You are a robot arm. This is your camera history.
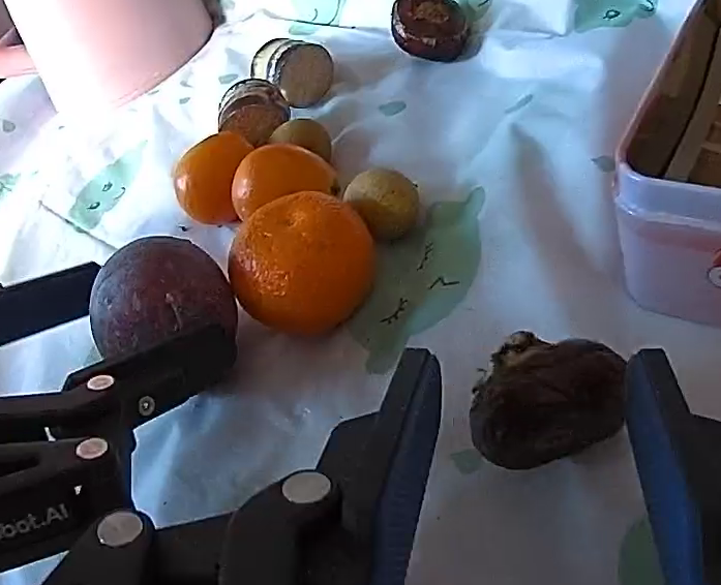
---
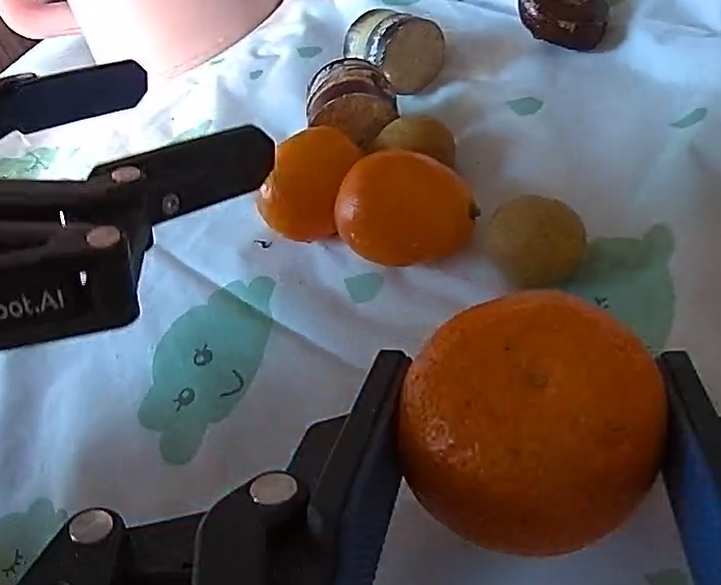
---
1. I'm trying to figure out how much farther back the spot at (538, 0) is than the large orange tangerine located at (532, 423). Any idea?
Close to 137 millimeters.
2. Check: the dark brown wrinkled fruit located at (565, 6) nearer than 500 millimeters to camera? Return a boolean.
true
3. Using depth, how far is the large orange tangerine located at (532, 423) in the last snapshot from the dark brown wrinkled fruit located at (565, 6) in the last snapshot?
They're about 199 millimeters apart.
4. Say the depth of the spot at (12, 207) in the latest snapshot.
The depth is 133 millimeters.
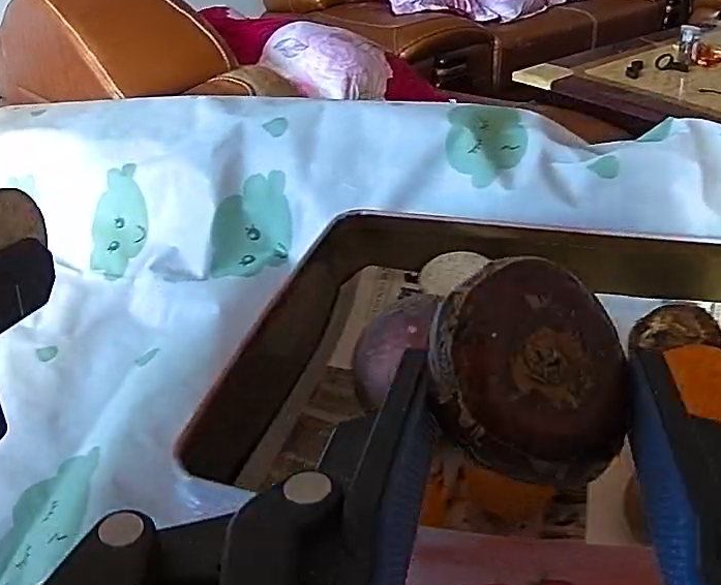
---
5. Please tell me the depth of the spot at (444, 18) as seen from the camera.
About 2128 millimeters from the camera.
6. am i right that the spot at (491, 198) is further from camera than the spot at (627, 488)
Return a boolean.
true
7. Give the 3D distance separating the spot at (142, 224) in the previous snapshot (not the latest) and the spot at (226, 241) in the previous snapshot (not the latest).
The distance is about 93 millimeters.
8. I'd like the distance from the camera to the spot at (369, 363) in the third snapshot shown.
Roughly 204 millimeters.
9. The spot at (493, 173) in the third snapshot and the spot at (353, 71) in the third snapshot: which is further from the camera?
The spot at (353, 71) in the third snapshot, I'd say.
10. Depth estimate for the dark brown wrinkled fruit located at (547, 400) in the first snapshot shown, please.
131 millimeters from the camera.
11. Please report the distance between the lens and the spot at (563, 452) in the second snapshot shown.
Close to 89 millimeters.
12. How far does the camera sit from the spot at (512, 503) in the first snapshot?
144 millimeters from the camera.
